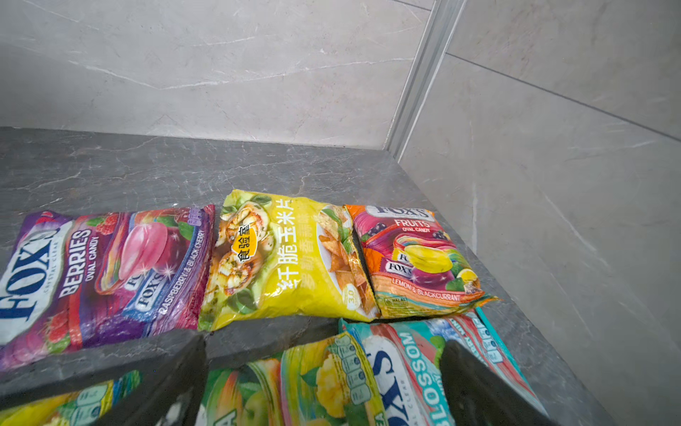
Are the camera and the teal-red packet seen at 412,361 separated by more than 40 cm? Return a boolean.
false

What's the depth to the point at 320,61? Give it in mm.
Its depth is about 411 mm.

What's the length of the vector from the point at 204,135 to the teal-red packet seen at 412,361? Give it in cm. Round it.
44 cm

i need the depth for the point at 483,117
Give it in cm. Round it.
About 37 cm.

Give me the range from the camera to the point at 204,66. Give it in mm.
Depth: 370 mm.

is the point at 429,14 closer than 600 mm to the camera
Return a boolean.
true

